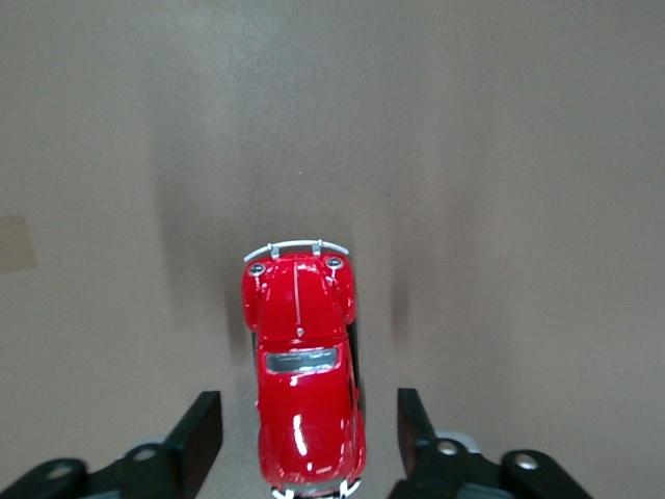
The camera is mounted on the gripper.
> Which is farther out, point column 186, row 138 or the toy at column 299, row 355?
Point column 186, row 138
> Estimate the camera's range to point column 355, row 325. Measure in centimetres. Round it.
17 centimetres
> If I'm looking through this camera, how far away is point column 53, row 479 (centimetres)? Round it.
10 centimetres
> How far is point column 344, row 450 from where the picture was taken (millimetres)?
140 millimetres
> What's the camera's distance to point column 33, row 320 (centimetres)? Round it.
17 centimetres
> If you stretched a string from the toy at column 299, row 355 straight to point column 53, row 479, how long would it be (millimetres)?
73 millimetres
